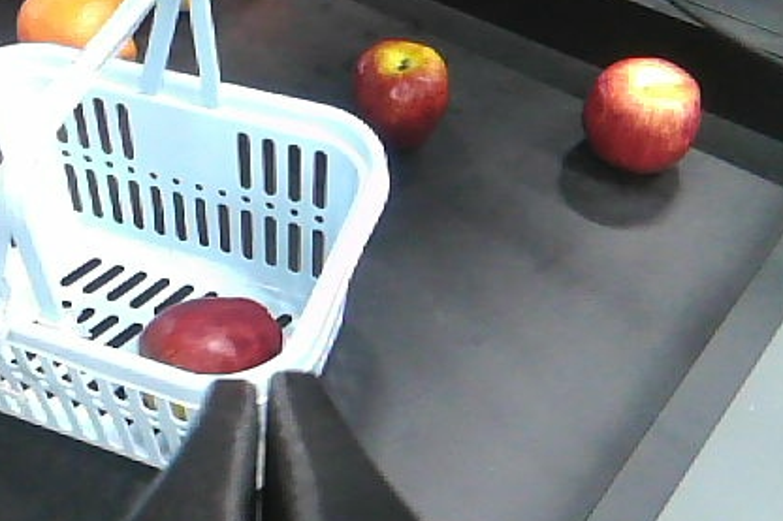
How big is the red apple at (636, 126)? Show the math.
Real span ≈ 7.8 cm
Endpoints: (617, 165), (668, 63)
Apparent span = √((668 - 617)² + (165 - 63)²) = 114 px
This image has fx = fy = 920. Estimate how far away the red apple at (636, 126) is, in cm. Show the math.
Depth = focal length · real span / apparent span = 920 · 7.8 / 114 = 62.9 cm
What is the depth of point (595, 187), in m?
0.677
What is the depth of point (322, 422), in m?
0.101
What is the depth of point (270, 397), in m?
0.110
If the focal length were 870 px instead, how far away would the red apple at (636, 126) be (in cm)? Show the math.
Depth = focal length · real span / apparent span = 870 · 7.8 / 114 = 59.5 cm
